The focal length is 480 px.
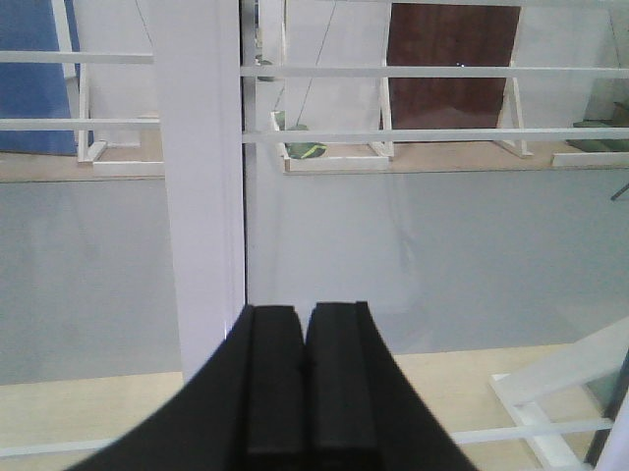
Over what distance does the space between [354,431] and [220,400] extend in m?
0.02

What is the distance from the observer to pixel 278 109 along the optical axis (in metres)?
0.49

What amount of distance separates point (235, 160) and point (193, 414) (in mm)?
422

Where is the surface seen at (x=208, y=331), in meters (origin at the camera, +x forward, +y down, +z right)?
(0.577, 0.136, -0.115)

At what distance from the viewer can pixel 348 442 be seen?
7.2 cm

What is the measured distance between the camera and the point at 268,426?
0.250ft

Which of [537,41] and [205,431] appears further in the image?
[537,41]

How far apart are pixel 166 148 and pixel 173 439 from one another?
1.411 ft

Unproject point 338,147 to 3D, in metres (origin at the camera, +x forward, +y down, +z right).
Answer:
(0.519, -0.073, 0.035)

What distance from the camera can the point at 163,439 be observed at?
0.07 m

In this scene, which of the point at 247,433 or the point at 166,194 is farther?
the point at 166,194

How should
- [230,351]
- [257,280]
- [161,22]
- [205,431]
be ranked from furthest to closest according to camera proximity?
1. [257,280]
2. [161,22]
3. [230,351]
4. [205,431]

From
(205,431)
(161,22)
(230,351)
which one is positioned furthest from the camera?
(161,22)

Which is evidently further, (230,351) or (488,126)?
(488,126)

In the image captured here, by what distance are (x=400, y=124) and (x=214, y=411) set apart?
47.4cm

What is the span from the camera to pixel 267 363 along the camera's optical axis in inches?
3.58

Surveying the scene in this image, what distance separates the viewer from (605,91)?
1.753 feet

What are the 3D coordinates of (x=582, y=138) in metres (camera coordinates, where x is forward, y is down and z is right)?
(0.551, -0.087, 0.308)

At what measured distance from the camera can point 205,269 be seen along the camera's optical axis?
538 millimetres

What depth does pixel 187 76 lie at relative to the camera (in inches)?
17.50

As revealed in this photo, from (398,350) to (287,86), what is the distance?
1.363 ft

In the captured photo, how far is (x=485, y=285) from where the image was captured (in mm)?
652

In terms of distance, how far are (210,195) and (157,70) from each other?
0.13 meters
